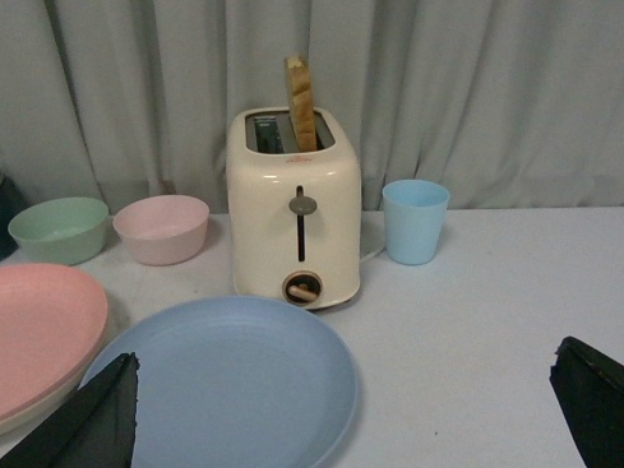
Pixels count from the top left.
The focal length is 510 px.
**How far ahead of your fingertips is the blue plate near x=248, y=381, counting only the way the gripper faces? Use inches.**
9.8 inches

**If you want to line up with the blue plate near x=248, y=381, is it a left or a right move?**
Left

